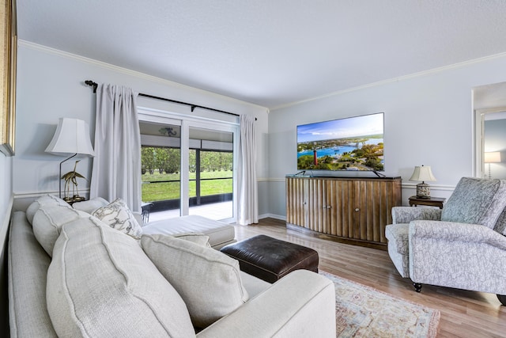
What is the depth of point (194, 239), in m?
0.96
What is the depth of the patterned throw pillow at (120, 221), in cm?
153.6
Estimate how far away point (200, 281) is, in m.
0.69
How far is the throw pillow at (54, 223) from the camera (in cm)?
93.3
